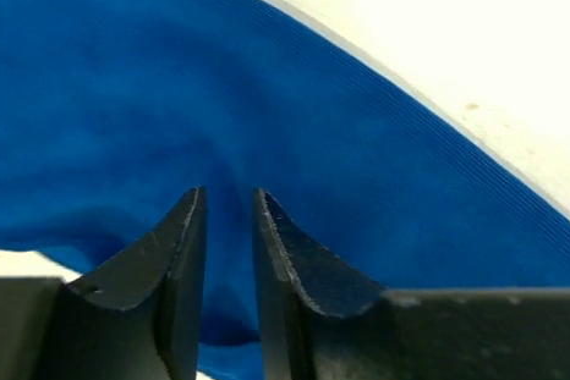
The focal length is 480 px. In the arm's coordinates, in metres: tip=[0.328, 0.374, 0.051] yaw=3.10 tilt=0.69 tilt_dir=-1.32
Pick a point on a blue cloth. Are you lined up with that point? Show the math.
Blue cloth: pixel (42, 73)
Spot straight below the gripper: (248, 172)
Offset right in the picture ≈ -0.083 m
Offset up in the picture ≈ 0.035 m
Picture right, in the arm's axes = (cos(yaw), sin(yaw)) = (cos(3.10), sin(3.10)) = (-0.999, 0.042)
Picture up, in the arm's axes = (-sin(yaw), cos(yaw)) = (-0.042, -0.999)
Move = offset right × picture right + offset up × picture up = -0.083 × (-0.999, 0.042) + 0.035 × (-0.042, -0.999) = (0.081, -0.038) m
Goal = tip + move = (0.328, 0.374) + (0.081, -0.038) = (0.409, 0.336) m
Distance to move = √(0.081² + (-0.038)²) = 0.089 m
Lined up (within 0.02 m)? 0.089 ≥ 0.02, so no
